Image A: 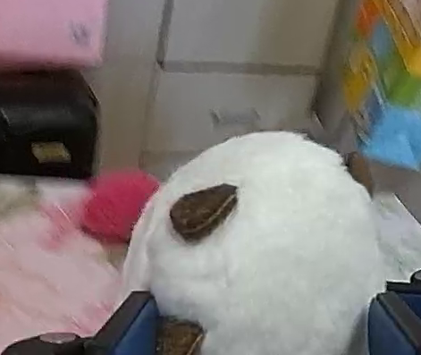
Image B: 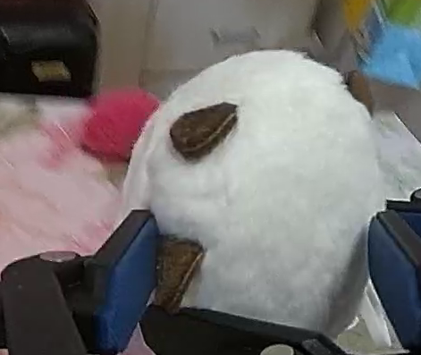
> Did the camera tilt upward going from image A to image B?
no
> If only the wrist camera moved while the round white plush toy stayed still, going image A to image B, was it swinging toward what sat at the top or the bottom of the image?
the bottom
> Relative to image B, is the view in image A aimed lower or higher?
higher
